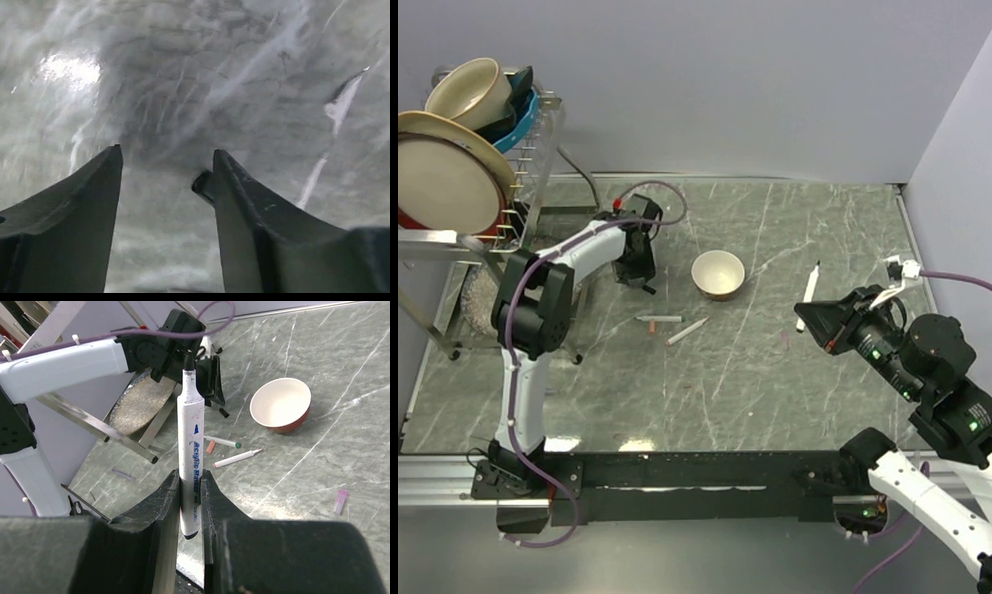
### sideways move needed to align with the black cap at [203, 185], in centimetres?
The lateral shift required before the jaws line up with the black cap at [203, 185] is 1.6 cm to the right.

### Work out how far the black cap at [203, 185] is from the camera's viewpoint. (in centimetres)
The black cap at [203, 185] lies at roughly 16.6 cm from the camera.

